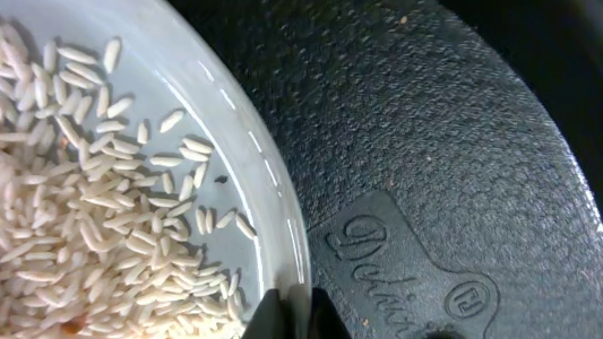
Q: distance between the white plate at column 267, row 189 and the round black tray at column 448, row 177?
about 47 millimetres
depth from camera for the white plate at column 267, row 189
about 93 millimetres
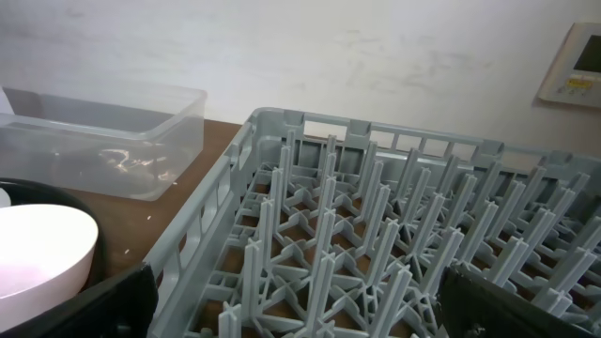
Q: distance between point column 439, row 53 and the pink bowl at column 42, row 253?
about 628 millimetres
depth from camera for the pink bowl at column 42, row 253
about 284 millimetres
